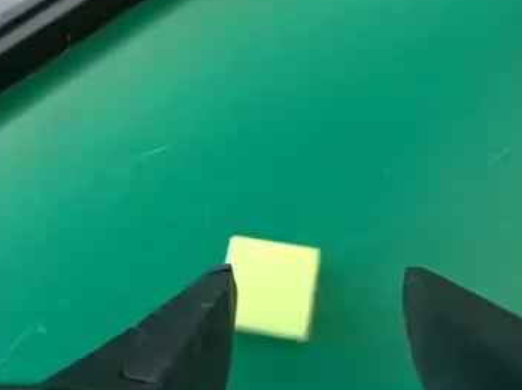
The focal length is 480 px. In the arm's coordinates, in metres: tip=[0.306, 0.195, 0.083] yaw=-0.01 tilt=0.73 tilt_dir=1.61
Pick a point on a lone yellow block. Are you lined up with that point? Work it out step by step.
Lone yellow block: at (273, 288)
Going straight down, the gripper lands at: (316, 319)
Error right in the picture ≈ -0.014 m
Error up in the picture ≈ 0.010 m
Picture right, in the arm's axes = (cos(yaw), sin(yaw)) = (cos(-0.01), sin(-0.01)) = (1.000, -0.010)
Picture up, in the arm's axes = (-sin(yaw), cos(yaw)) = (0.010, 1.000)
Move = error right × picture right + error up × picture up = -0.014 × (1.000, -0.010) + 0.010 × (0.010, 1.000) = (-0.014, 0.010) m
New position = tip + move = (0.306, 0.195) + (-0.014, 0.010) = (0.292, 0.205) m
Distance to move = √((-0.014)² + 0.010²) = 0.017 m
Lined up (within 0.02 m)? 0.017 < 0.02, so yes
